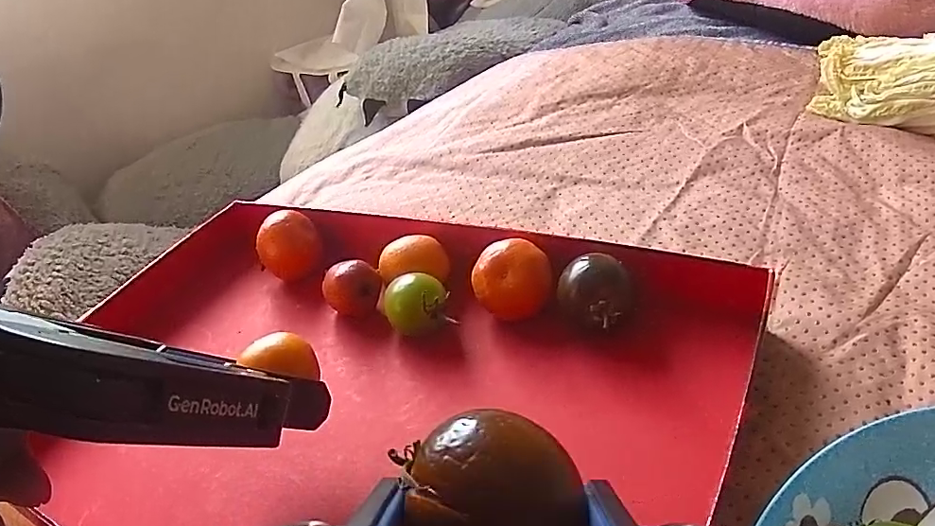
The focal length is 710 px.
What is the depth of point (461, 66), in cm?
94.5
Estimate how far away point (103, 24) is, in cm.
107.2
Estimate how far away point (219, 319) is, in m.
0.386
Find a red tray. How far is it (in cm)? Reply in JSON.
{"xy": [646, 406], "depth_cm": 29.1}
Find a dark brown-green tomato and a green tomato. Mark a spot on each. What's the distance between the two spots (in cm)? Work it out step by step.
Dark brown-green tomato: pixel (498, 496), depth ≈ 12.4 cm
Green tomato: pixel (414, 299), depth ≈ 33.4 cm
Gap across the image ≈ 5.9 cm
Depth gap = 33.4 - 12.4 = 21.0 cm
Distance = √(gap across the image² + depth gap²) = √(5.9² + 21.0²) = 21.8 cm
